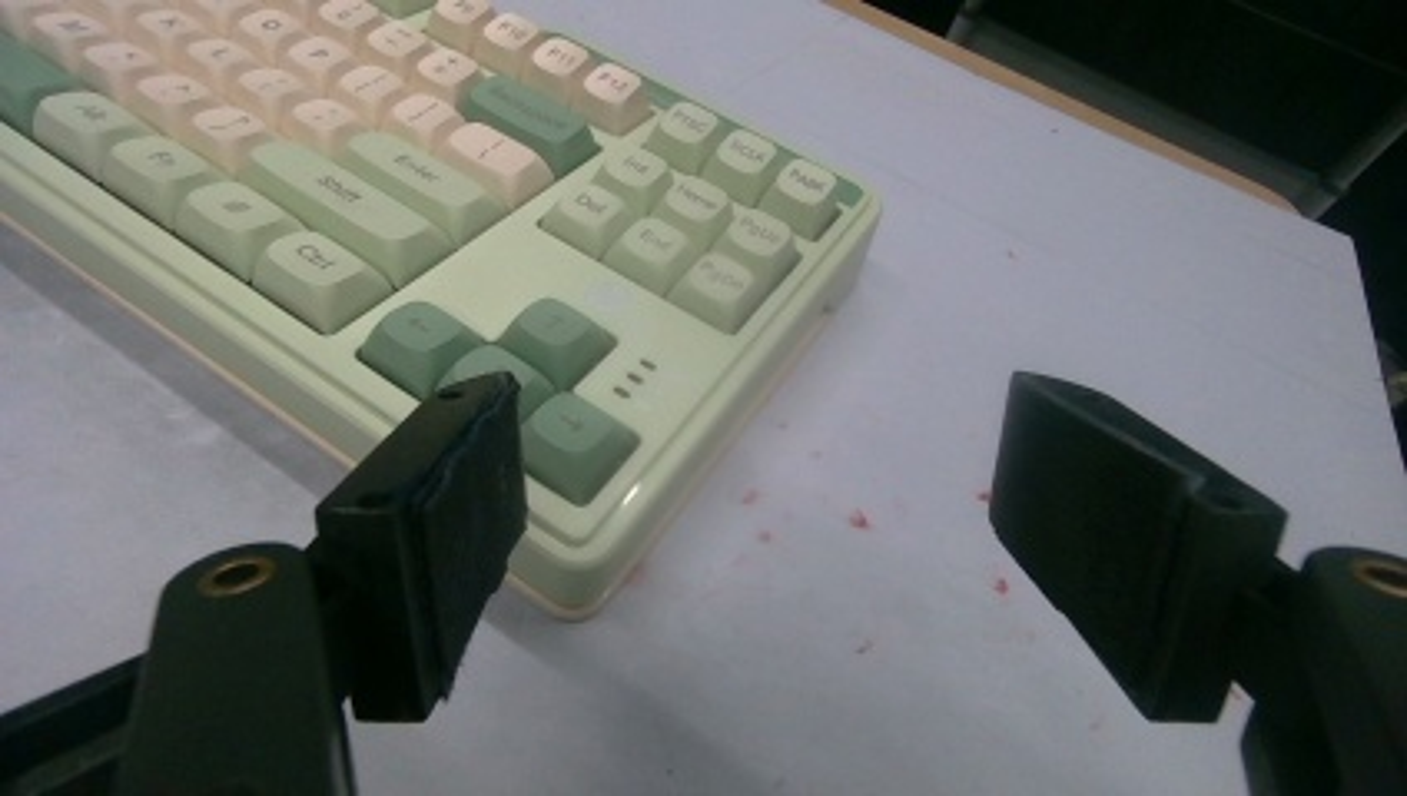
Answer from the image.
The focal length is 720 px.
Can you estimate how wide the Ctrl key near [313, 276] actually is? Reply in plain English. The Ctrl key near [313, 276] is approximately 2.2 centimeters in width.
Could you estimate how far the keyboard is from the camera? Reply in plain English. The range from the camera to the keyboard is 17.3 centimeters.
